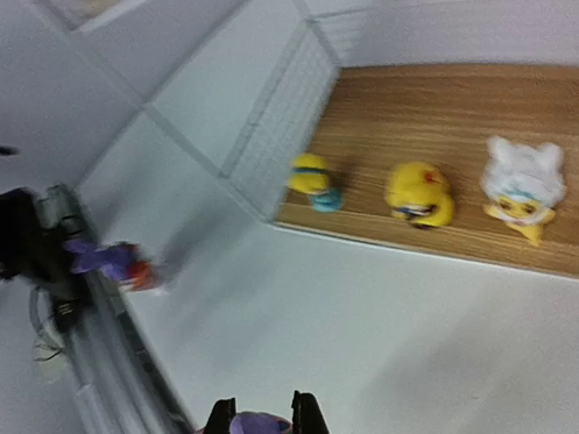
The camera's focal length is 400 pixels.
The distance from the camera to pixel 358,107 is fifteen inches.
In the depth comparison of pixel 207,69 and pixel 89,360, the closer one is pixel 89,360.
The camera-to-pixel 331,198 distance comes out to thirteen inches.
